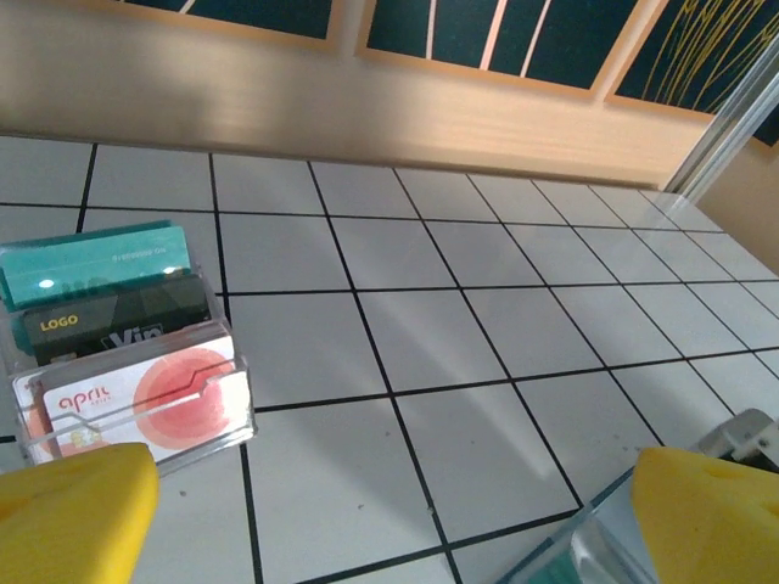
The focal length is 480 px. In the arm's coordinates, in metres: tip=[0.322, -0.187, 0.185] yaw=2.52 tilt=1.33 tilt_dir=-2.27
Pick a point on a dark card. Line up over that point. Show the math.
Dark card: pixel (111, 319)
Going straight down, the gripper lands: below the image
Error right in the image ≈ -0.117 m
Error up in the image ≈ 0.130 m
Image right, in the arm's axes = (cos(yaw), sin(yaw)) = (cos(2.52), sin(2.52)) = (-0.813, 0.582)
Image up, in the arm's axes = (-sin(yaw), cos(yaw)) = (-0.582, -0.813)
Move = error right × image right + error up × image up = -0.117 × (-0.813, 0.582) + 0.130 × (-0.582, -0.813) = (0.019, -0.174) m
Target = tip + move = (0.322, -0.187) + (0.019, -0.174) = (0.341, -0.361) m
Length of the move = √(0.019² + (-0.174)²) = 0.175 m
Already lined up (within 0.02 m)? 0.175 ≥ 0.02, so no
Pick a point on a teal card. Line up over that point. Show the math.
Teal card: pixel (99, 260)
Going straight down, the gripper lands: below the image
Error right in the image ≈ -0.131 m
Error up in the image ≈ 0.154 m
Image right, in the arm's axes = (cos(yaw), sin(yaw)) = (cos(2.52), sin(2.52)) = (-0.813, 0.582)
Image up, in the arm's axes = (-sin(yaw), cos(yaw)) = (-0.582, -0.813)
Move = error right × image right + error up × image up = -0.131 × (-0.813, 0.582) + 0.154 × (-0.582, -0.813) = (0.017, -0.201) m
Target = tip + move = (0.322, -0.187) + (0.017, -0.201) = (0.339, -0.388) m
Length of the move = √(0.017² + (-0.201)²) = 0.202 m
Already lined up (within 0.02 m)? 0.202 ≥ 0.02, so no
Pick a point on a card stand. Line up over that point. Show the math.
Card stand: pixel (237, 408)
Going straight down, the gripper lands: below the image
Error right in the image ≈ -0.044 m
Error up in the image ≈ 0.111 m
Image right, in the arm's axes = (cos(yaw), sin(yaw)) = (cos(2.52), sin(2.52)) = (-0.813, 0.582)
Image up, in the arm's axes = (-sin(yaw), cos(yaw)) = (-0.582, -0.813)
Move = error right × image right + error up × image up = -0.044 × (-0.813, 0.582) + 0.111 × (-0.582, -0.813) = (-0.029, -0.116) m
Target = tip + move = (0.322, -0.187) + (-0.029, -0.116) = (0.293, -0.303) m
Length of the move = √((-0.029)² + (-0.116)²) = 0.120 m
Already lined up (within 0.02 m)? 0.120 ≥ 0.02, so no
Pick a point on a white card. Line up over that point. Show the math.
White card: pixel (135, 394)
Going straight down, the gripper lands: below the image
Error right in the image ≈ -0.091 m
Error up in the image ≈ 0.095 m
Image right, in the arm's axes = (cos(yaw), sin(yaw)) = (cos(2.52), sin(2.52)) = (-0.813, 0.582)
Image up, in the arm's axes = (-sin(yaw), cos(yaw)) = (-0.582, -0.813)
Move = error right × image right + error up × image up = -0.091 × (-0.813, 0.582) + 0.095 × (-0.582, -0.813) = (0.019, -0.130) m
Target = tip + move = (0.322, -0.187) + (0.019, -0.130) = (0.341, -0.317) m
Length of the move = √(0.019² + (-0.130)²) = 0.131 m
Already lined up (within 0.02 m)? 0.131 ≥ 0.02, so no
